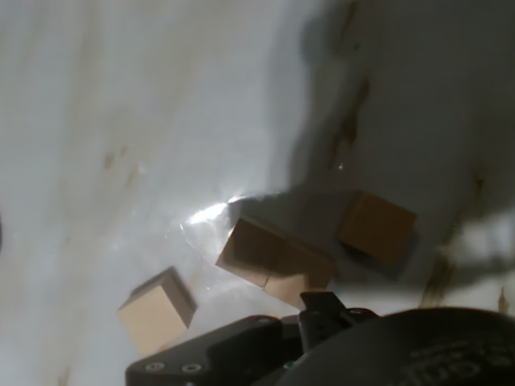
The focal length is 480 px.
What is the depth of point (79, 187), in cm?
29.7
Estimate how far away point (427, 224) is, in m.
0.28
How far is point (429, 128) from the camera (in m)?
0.28
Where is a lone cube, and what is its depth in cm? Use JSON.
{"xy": [158, 309], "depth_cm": 26.9}
